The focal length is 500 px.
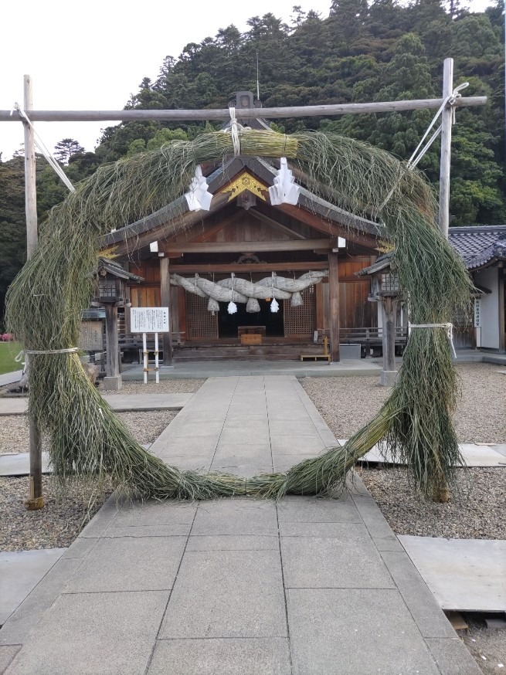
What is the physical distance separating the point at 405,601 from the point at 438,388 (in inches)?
65.9

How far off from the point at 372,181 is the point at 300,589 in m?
2.85

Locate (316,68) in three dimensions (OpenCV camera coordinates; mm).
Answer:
(5238, -22262, 41688)

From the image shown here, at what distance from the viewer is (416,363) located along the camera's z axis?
3.78m

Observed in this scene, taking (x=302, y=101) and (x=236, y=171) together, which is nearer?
(x=236, y=171)

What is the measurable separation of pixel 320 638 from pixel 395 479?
2693 millimetres

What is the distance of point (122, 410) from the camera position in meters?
8.47

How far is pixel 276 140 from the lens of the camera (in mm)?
3971

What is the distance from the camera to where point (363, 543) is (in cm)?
319

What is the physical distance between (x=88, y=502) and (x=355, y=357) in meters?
12.3

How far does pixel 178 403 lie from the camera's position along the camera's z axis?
8.88m

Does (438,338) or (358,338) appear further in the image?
(358,338)

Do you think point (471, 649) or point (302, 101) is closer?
point (471, 649)

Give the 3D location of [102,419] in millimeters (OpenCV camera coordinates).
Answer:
(-1146, 626, 3836)

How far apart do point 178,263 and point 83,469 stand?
11937 mm

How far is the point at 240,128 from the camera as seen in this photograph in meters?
4.19

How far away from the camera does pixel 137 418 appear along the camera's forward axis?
26.2 feet

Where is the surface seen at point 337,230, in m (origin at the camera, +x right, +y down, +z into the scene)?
(2.09, -2.63, 12.38)

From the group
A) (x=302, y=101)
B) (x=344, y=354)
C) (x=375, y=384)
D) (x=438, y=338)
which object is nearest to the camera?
(x=438, y=338)

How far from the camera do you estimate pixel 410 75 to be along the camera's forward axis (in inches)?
1049

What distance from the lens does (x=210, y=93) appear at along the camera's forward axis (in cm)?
3912

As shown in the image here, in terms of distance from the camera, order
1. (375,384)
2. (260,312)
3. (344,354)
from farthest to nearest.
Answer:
(260,312) > (344,354) > (375,384)

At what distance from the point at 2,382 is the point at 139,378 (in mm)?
3279
